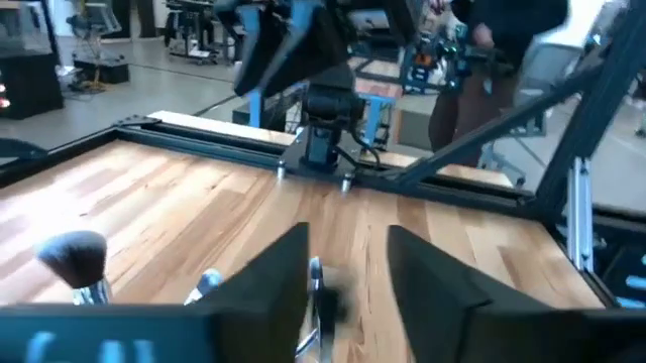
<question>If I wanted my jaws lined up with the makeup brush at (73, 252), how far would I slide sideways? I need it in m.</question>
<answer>The lateral move that lines the hand up with the makeup brush at (73, 252) is 0.123 m left.</answer>
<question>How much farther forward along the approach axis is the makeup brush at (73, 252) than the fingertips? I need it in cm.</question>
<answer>Projected onto the approach axis, the distance from the fingertips to the makeup brush at (73, 252) comes to 2.8 cm.</answer>
